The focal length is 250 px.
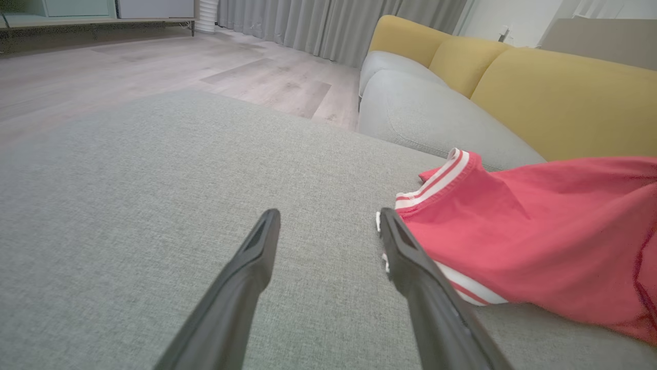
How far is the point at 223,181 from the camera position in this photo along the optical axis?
235 millimetres

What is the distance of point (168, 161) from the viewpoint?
241 millimetres

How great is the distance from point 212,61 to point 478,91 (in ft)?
6.16

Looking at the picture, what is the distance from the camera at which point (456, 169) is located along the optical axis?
0.774 ft

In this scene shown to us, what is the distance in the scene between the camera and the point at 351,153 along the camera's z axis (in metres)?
0.34

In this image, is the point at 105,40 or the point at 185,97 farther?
the point at 105,40

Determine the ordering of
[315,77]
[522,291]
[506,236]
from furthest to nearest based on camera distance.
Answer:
[315,77] > [506,236] > [522,291]

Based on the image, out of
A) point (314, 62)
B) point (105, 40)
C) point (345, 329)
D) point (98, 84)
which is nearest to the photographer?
point (345, 329)

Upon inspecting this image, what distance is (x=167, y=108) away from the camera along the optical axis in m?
0.34

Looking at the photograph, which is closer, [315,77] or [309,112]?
[309,112]

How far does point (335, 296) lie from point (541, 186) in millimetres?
296

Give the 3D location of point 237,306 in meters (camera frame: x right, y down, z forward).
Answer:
(-0.024, 0.029, 0.065)

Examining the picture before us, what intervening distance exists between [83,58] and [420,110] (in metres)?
1.83

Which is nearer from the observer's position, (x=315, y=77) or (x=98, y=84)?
(x=98, y=84)

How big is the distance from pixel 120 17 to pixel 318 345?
7.910 ft

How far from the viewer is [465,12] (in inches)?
111.58

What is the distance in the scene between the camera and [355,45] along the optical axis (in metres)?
3.32

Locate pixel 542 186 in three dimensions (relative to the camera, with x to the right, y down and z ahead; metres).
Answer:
(0.260, -0.013, 0.298)

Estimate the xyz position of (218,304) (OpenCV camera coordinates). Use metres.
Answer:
(-0.028, 0.027, 0.063)

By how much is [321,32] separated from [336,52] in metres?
0.32

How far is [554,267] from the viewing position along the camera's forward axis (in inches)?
7.83

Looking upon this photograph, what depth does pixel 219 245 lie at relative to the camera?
0.18 meters

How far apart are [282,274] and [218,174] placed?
12.3 cm
